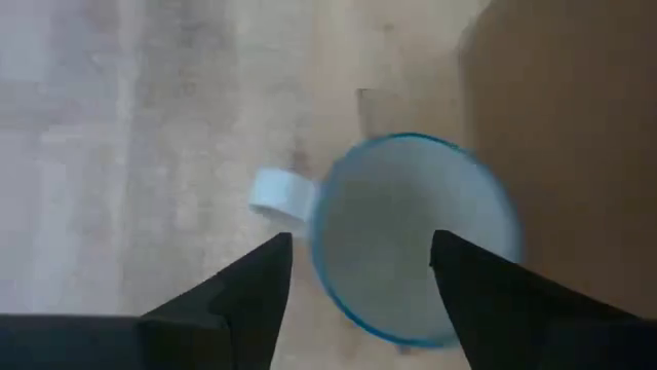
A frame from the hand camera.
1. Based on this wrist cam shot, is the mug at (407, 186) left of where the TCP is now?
no
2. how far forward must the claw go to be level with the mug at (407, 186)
Approx. 5.0 cm.
